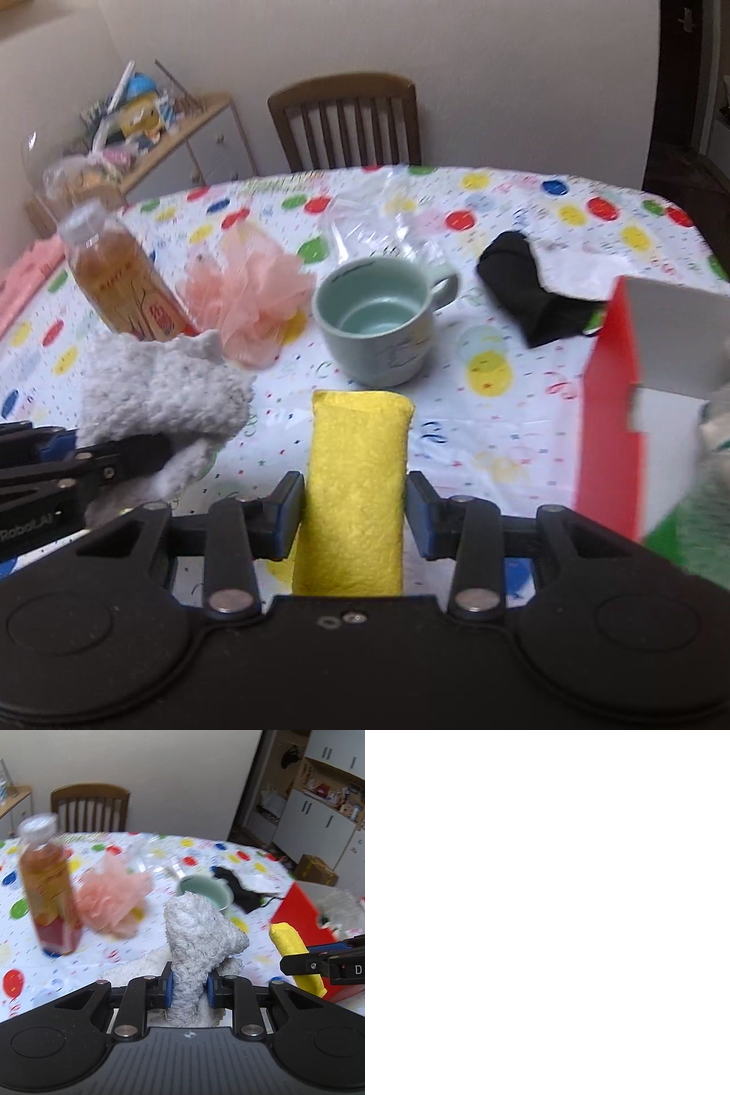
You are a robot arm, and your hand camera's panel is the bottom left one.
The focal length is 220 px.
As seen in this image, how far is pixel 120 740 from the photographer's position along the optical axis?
0.83 meters

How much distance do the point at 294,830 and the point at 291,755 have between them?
1.34 metres

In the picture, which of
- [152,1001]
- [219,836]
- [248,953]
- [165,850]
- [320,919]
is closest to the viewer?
[152,1001]

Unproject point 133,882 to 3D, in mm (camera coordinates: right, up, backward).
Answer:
(-73, 44, -316)

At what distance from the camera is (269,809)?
8.731 feet

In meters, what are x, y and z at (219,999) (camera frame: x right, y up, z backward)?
(0.017, -0.041, -0.096)

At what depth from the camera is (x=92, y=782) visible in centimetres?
95.8

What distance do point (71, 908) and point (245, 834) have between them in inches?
127.82

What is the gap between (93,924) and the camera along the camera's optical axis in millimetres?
316

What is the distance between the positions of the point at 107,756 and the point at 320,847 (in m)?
2.13

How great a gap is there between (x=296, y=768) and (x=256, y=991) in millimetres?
3380

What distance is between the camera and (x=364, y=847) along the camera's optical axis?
4.571 feet

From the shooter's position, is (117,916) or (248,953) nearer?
(117,916)

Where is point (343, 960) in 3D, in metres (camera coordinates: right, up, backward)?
(0.106, -0.031, -0.110)

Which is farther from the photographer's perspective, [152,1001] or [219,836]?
[219,836]

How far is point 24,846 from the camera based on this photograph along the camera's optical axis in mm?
176

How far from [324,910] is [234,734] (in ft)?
3.89

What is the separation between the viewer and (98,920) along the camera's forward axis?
30.8cm

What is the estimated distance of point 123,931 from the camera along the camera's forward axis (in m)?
0.32

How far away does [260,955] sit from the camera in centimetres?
35.9

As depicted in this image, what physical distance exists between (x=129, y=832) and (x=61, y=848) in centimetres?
113.9

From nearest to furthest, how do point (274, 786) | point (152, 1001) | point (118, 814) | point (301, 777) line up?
point (152, 1001) → point (118, 814) → point (301, 777) → point (274, 786)

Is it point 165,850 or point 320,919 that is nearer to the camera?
point 320,919
